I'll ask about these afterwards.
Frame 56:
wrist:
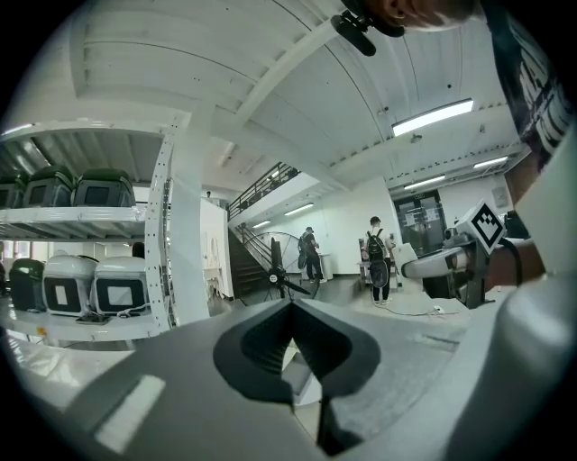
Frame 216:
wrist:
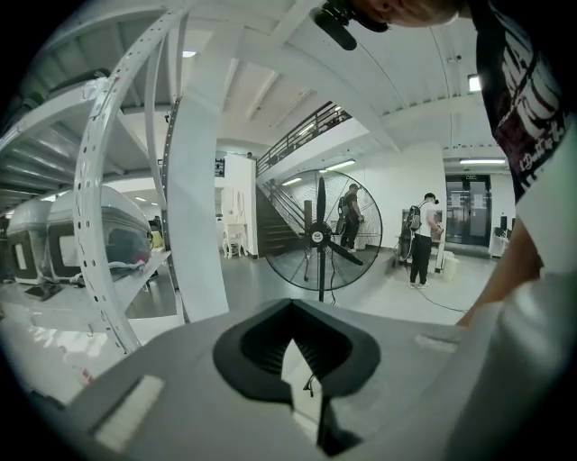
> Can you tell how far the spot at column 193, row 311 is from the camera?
0.5 m.
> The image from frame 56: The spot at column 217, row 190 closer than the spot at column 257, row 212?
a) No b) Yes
a
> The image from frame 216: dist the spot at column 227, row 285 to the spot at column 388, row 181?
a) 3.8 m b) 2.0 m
a
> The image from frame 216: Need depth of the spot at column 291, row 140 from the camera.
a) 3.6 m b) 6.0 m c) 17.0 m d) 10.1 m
a
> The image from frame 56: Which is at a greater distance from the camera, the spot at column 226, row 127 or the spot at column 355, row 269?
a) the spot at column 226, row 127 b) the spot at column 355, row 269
b
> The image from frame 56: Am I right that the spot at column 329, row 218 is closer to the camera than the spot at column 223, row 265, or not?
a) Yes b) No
b
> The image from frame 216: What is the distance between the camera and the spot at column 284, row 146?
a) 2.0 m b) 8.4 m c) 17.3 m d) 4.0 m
d
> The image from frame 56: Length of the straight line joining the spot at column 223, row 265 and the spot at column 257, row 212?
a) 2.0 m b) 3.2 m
a
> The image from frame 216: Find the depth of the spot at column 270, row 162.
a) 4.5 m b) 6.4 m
a
